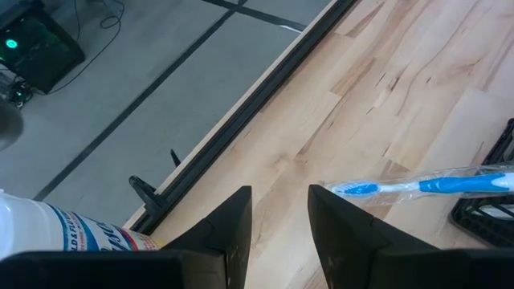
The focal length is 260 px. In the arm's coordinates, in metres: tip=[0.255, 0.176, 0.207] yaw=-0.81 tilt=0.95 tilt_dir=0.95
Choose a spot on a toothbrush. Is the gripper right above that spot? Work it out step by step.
Toothbrush: pixel (490, 183)
Where the gripper would land: (320, 267)
Error right in the picture ≈ 0.132 m
Error up in the picture ≈ 0.034 m
Picture right, in the arm's axes = (cos(yaw), sin(yaw)) = (cos(-0.81), sin(-0.81)) = (0.689, -0.724)
Picture up, in the arm's axes = (-sin(yaw), cos(yaw)) = (0.724, 0.689)
Move = error right × picture right + error up × picture up = 0.132 × (0.689, -0.724) + 0.034 × (0.724, 0.689) = (0.116, -0.072) m
Goal = tip + move = (0.255, 0.176) + (0.116, -0.072) = (0.371, 0.104) m
Length of the move = √(0.116² + (-0.072)²) = 0.137 m
Lined up (within 0.02 m)? 0.137 ≥ 0.02, so no
